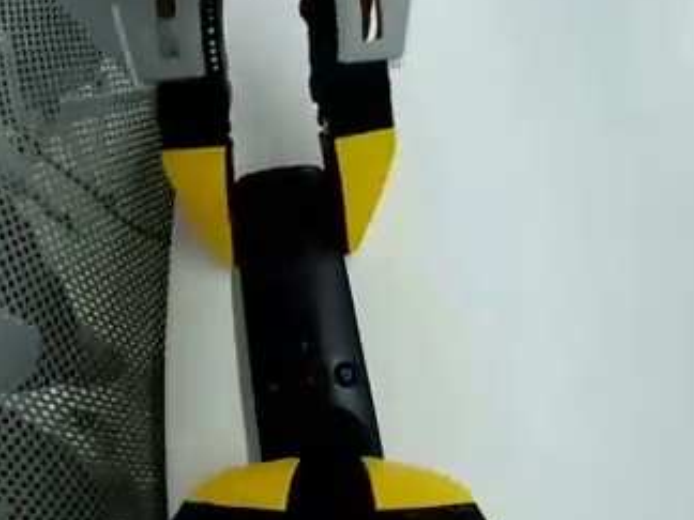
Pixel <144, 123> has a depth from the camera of 20.1 cm.
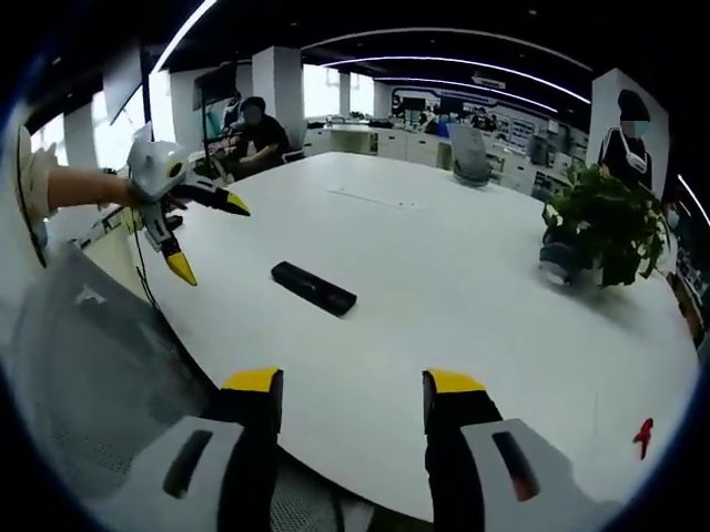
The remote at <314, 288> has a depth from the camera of 34.5 cm.
